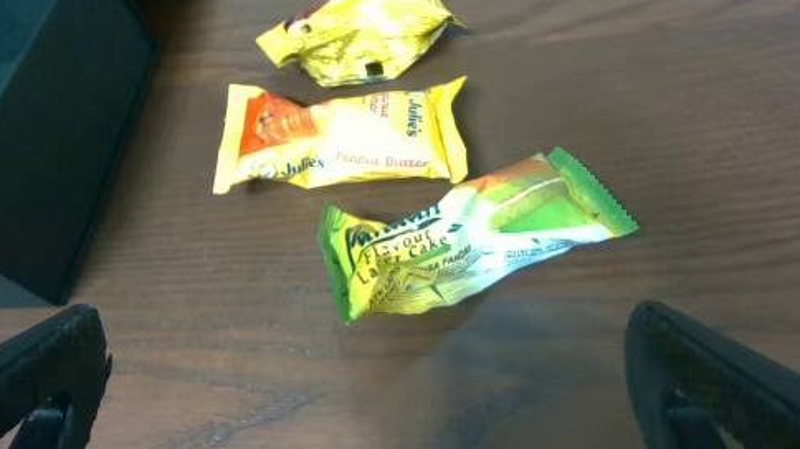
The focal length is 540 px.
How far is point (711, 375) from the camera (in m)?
0.07
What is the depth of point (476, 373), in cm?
19.8
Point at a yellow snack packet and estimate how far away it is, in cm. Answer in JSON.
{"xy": [374, 136], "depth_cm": 25.2}
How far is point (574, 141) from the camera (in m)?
0.25
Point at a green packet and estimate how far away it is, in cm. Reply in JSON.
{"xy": [518, 215], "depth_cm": 20.9}
